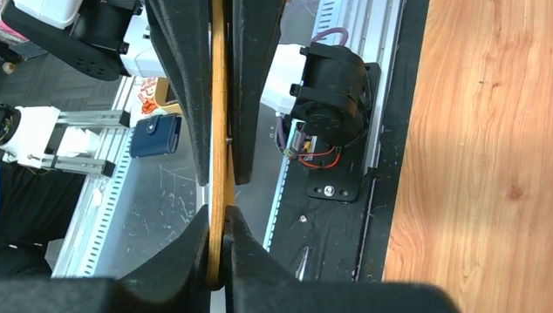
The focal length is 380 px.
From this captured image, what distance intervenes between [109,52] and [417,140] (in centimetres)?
37.1

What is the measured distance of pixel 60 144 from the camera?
85.3 cm

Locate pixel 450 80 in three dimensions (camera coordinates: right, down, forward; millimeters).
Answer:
(212, -93, 487)

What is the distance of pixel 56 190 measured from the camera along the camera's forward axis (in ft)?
3.133

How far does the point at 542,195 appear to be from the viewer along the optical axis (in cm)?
40.1

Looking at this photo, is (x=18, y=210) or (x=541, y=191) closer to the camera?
(x=541, y=191)

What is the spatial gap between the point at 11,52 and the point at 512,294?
402.0 cm

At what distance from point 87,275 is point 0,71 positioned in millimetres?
3752

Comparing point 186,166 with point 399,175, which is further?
point 186,166

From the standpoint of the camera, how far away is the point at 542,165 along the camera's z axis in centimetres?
41.1

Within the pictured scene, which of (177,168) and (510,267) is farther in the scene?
(177,168)

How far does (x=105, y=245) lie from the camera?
66.2cm

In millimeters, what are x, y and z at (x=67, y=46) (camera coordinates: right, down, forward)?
(-214, -113, 365)

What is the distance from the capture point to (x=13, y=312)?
2.9 centimetres

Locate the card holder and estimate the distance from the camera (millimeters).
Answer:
[218, 88], 118 millimeters

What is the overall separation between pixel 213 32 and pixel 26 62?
3.848m

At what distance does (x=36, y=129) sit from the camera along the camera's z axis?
2.756ft

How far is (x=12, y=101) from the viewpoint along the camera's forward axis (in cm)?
302.4
